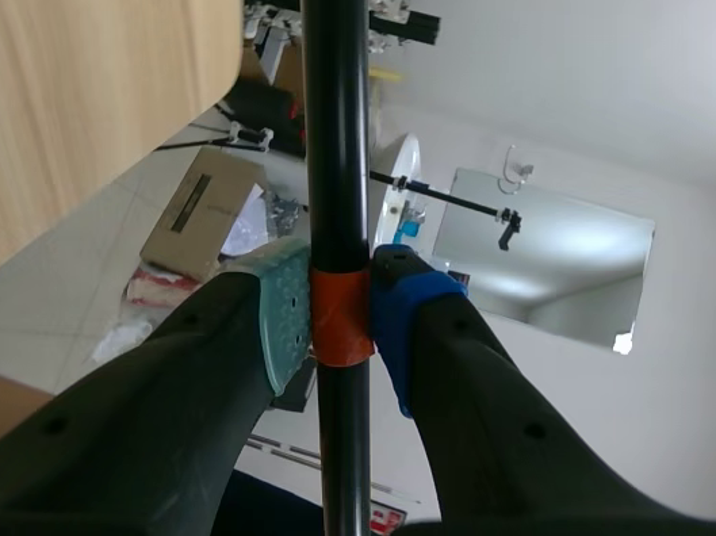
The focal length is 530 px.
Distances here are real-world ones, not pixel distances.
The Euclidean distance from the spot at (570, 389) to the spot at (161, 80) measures 7.0 feet.
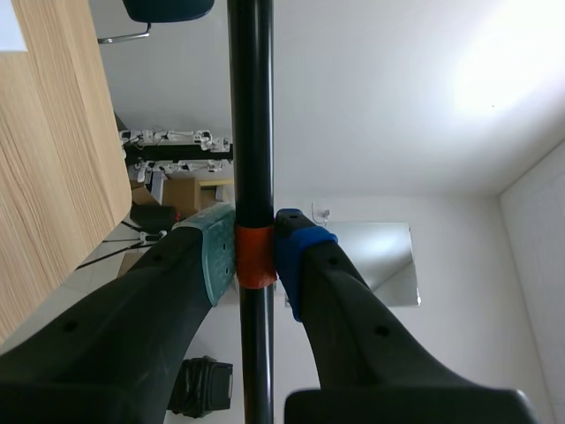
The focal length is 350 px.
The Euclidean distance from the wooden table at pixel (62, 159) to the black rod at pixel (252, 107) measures 1.4 feet.
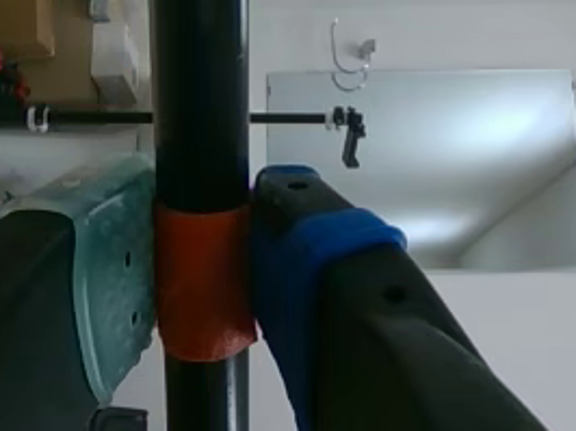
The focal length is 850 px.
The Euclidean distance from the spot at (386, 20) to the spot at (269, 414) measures 3.9 feet.
